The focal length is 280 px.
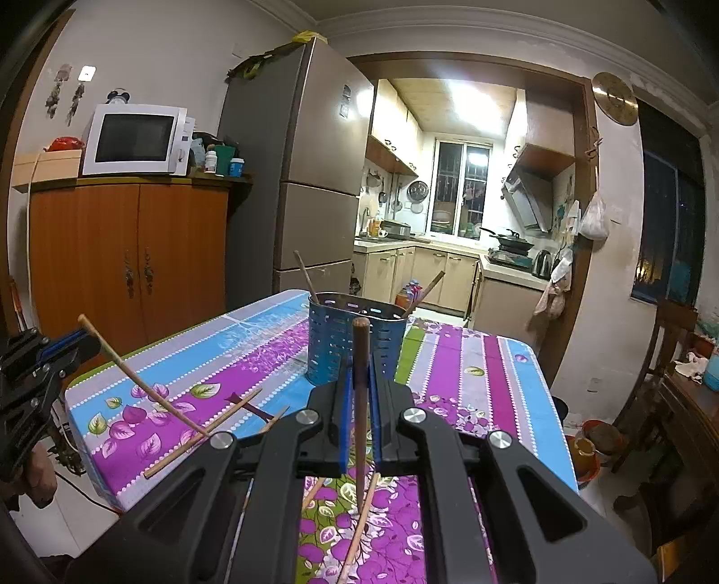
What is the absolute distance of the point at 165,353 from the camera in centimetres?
43.2

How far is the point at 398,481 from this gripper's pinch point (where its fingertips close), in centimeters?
22.5

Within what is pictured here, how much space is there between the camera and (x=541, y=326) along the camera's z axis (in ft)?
4.965

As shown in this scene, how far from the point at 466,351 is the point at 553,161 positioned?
5.722ft

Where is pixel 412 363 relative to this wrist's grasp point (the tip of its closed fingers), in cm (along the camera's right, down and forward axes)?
(10.2, 9.6, 40.7)

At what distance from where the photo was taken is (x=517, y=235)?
2.057 m

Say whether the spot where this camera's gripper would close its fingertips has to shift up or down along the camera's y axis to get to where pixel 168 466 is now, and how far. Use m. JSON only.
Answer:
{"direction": "down", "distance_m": 0.159}

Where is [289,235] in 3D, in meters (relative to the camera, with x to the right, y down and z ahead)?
(-0.280, -0.243, 1.040)

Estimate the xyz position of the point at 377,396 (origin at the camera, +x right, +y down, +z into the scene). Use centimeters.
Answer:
(0.5, 3.4, 8.9)

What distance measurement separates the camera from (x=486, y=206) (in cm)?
327.3

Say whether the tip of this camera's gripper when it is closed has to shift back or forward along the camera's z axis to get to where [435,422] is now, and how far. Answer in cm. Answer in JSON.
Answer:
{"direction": "back", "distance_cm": 5.4}

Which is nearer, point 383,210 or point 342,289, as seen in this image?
point 342,289

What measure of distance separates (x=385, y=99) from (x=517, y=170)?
128.9cm

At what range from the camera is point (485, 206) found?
3.296 meters

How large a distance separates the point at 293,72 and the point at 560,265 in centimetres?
166.5

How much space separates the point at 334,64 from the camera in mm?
916

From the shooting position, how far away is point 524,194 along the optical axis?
2041mm

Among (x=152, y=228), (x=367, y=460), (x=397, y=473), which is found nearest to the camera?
(x=397, y=473)

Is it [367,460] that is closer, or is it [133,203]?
[367,460]

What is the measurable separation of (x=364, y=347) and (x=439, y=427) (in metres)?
0.045

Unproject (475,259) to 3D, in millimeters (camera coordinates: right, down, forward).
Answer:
(1309, -424, 2947)

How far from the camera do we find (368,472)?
0.896 ft

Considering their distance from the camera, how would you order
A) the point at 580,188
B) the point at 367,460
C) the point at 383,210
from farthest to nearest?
the point at 383,210 → the point at 580,188 → the point at 367,460

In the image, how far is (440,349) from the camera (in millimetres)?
609

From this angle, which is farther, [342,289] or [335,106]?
[342,289]

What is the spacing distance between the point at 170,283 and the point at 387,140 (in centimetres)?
209.6

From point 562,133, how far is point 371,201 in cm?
223.8
